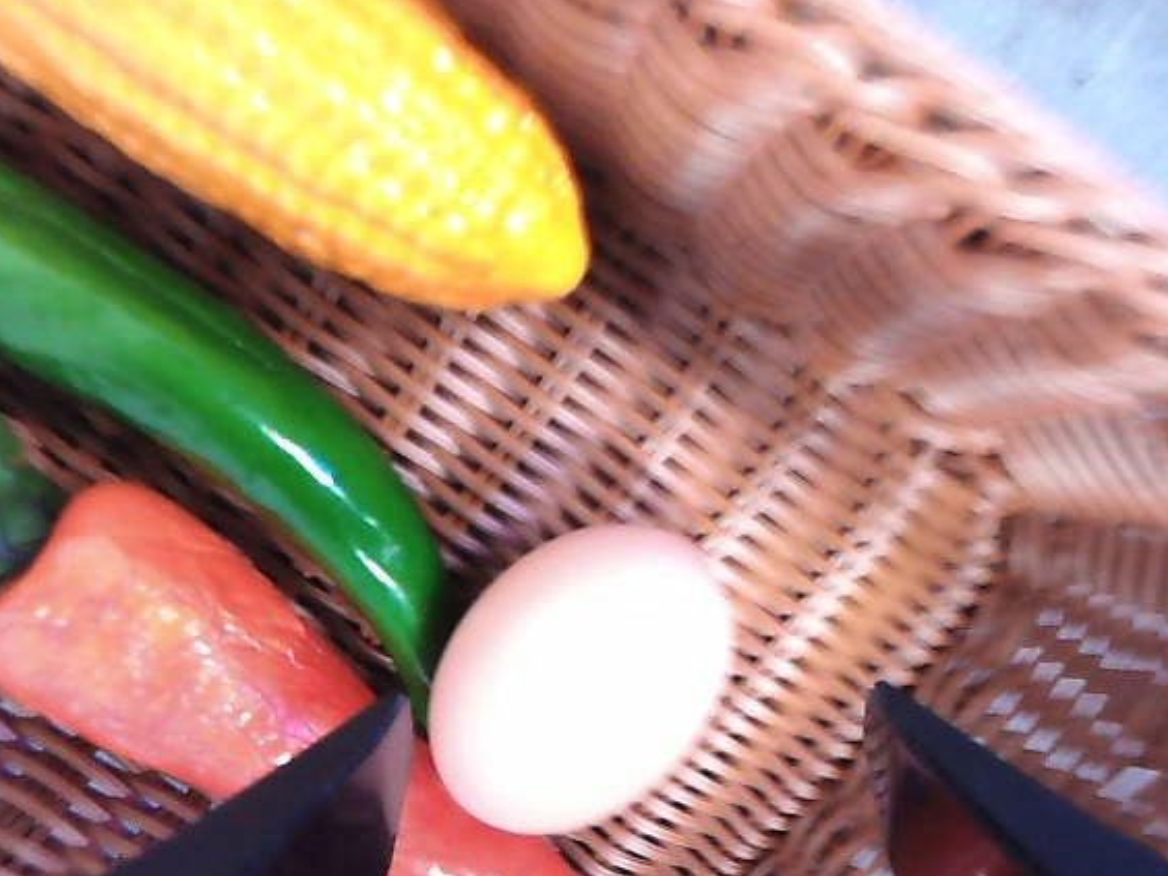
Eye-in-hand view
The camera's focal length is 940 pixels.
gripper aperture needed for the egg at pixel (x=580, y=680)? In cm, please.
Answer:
5.8
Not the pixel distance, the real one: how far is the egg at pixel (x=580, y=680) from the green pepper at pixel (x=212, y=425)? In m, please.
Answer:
0.072
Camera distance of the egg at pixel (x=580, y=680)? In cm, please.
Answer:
14.9
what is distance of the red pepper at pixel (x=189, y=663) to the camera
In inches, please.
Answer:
6.2
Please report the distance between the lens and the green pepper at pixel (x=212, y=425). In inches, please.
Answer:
6.0
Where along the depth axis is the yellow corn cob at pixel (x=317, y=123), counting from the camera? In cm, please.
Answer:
12.6
